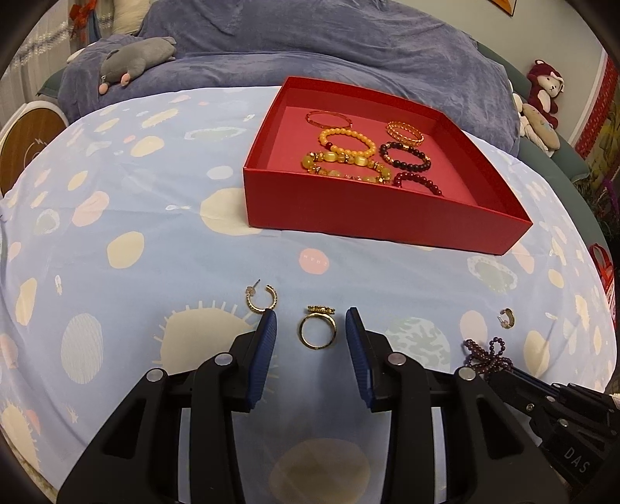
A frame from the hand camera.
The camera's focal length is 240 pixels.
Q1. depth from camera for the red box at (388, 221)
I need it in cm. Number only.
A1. 15.2

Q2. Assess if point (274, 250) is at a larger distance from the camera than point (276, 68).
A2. nope

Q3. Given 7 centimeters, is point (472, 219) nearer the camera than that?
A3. nope

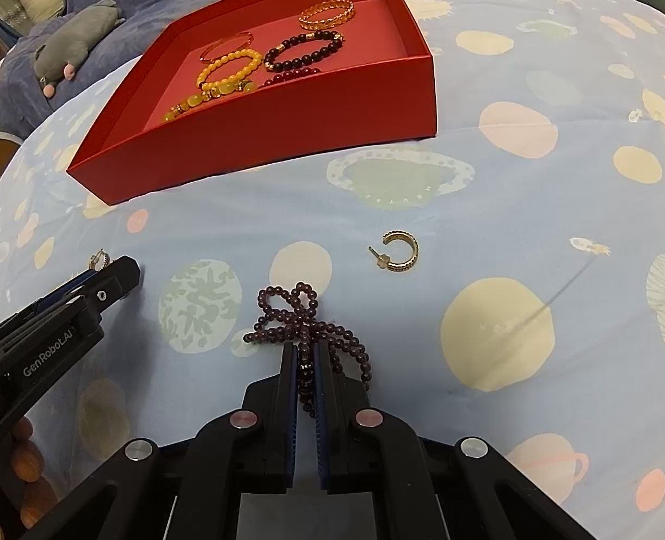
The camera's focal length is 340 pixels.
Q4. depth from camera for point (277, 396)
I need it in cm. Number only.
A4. 8.5

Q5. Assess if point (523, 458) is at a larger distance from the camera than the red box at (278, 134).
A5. nope

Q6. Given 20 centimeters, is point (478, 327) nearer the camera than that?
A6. yep

